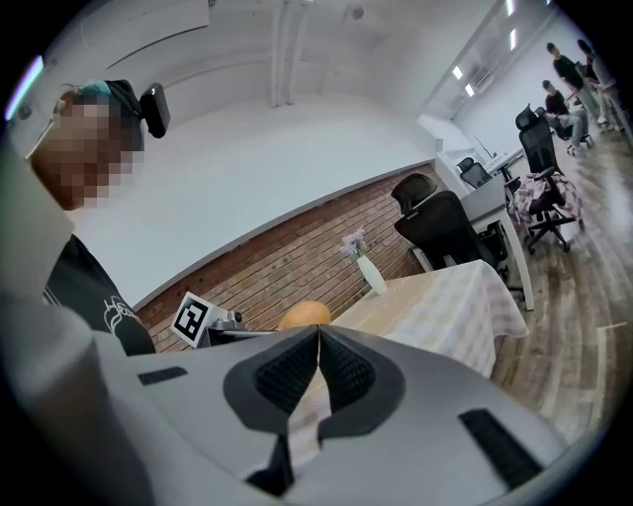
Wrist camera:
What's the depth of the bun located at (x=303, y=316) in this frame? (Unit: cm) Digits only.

19.2

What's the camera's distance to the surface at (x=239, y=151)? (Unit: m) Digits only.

0.985

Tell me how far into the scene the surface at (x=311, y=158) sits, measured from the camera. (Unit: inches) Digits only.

43.4

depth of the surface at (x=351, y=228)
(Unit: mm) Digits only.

1133

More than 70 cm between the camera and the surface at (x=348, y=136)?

Yep

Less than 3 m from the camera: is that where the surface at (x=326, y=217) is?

Yep

